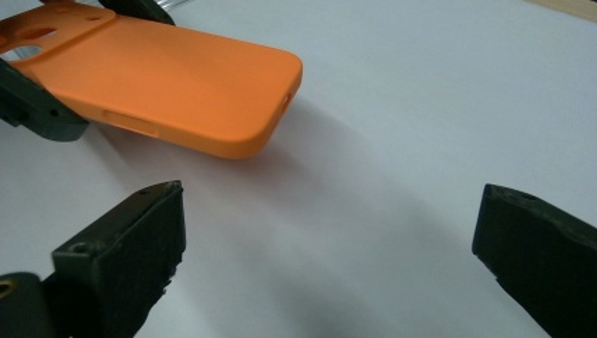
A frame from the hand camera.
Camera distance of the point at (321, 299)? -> 0.143 m
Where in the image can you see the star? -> I don't see a star.
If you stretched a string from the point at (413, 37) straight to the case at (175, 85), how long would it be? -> 0.214 m
